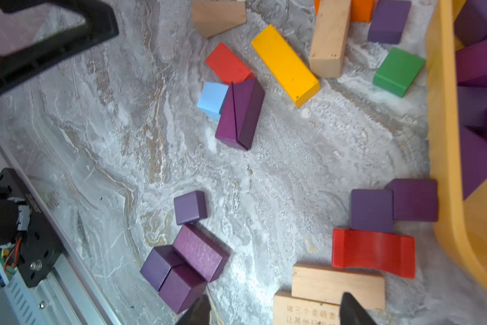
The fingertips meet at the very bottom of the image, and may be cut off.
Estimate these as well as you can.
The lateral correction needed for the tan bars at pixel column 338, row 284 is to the right.
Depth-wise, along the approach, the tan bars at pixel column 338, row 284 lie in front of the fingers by 0.06 m.
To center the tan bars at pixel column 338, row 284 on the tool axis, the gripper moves 0.06 m to the right and 0.06 m down.
